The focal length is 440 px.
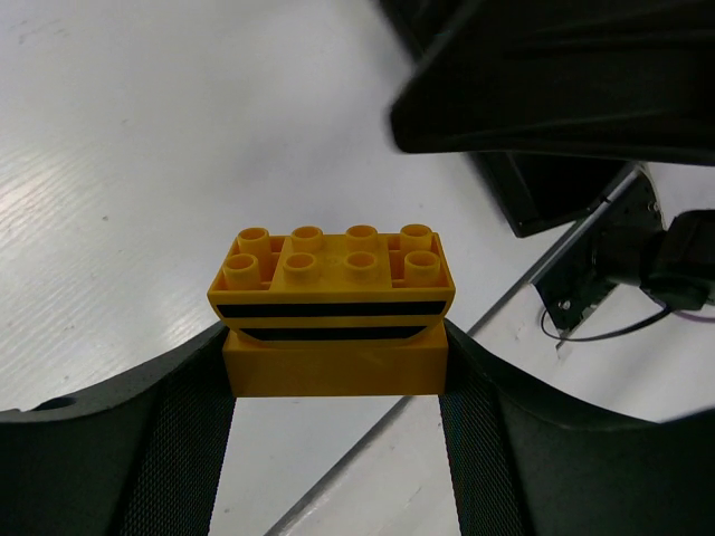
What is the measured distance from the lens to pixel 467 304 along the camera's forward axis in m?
0.428

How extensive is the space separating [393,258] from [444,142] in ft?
0.110

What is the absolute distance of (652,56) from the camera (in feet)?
0.276

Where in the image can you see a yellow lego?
[331,306]

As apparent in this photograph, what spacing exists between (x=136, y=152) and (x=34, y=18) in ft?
0.287

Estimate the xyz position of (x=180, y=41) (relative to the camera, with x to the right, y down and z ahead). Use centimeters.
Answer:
(-11.5, -15.1, 28.4)

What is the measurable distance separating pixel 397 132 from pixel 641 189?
0.498 m

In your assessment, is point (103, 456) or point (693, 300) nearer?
point (103, 456)

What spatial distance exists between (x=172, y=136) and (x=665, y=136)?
28.4 centimetres

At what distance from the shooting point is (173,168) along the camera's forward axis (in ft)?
0.971

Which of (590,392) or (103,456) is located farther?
(590,392)

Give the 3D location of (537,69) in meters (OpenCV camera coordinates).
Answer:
(0.038, -0.042, 0.091)

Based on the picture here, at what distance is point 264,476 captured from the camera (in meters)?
0.368

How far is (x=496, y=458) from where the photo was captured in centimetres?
8.3

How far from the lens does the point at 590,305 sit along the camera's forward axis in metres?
0.502

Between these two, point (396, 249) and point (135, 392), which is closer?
point (135, 392)

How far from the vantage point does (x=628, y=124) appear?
9.1cm

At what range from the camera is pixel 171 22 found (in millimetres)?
280
